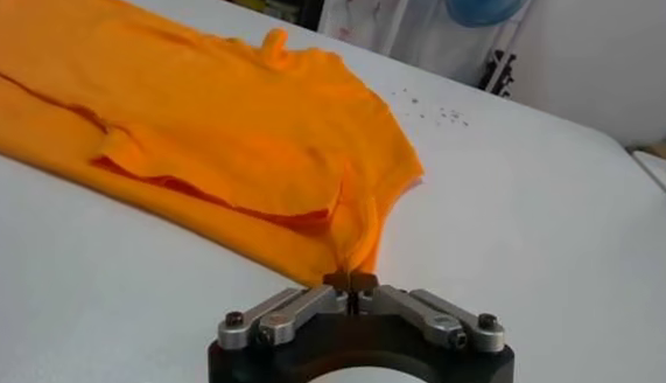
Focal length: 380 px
**Question:** Give a pixel on the orange fabric, and its distance along the optical axis in inches.
**Answer:** 355,242, 10.3 inches

**Question:** What distance separates the surface at 208,319 from the camera?
**Answer:** 7.3 inches.

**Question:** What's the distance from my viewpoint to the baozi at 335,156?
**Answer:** No baozi in this image.

